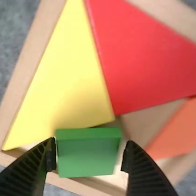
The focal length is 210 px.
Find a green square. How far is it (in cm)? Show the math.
Pixel: (87, 156)
Edges: (56, 154), (120, 150)
Size in pixels = sqrt((120 - 56)^2 + (154 - 150)^2) = 64 px
Actual size ≈ 3.8 cm
Depth = focal length * actual size / size in pixels = 210 * 3.8 / 64 = 12.5 cm
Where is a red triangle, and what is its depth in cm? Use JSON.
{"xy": [146, 52], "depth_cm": 11.0}
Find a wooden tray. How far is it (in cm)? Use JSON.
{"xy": [23, 79], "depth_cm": 11.4}
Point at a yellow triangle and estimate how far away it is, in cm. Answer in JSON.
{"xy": [67, 89], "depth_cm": 11.8}
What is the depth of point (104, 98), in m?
0.12
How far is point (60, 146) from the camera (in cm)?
12.5
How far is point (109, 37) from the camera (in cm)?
10.6
